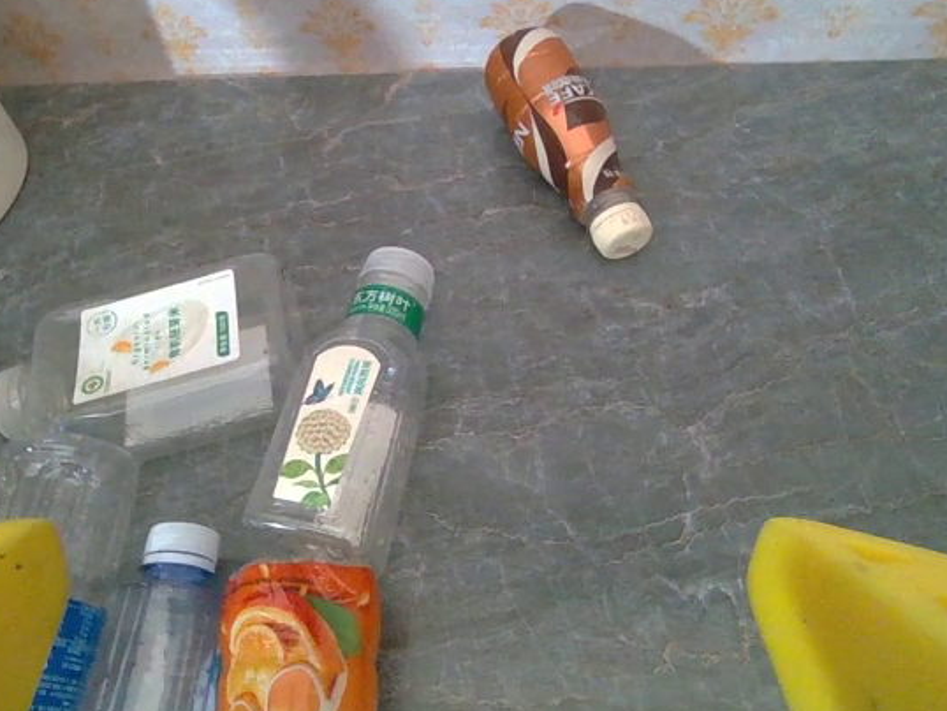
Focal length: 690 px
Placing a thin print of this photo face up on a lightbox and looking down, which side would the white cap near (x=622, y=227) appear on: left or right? right
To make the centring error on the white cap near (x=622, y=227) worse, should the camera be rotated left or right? left
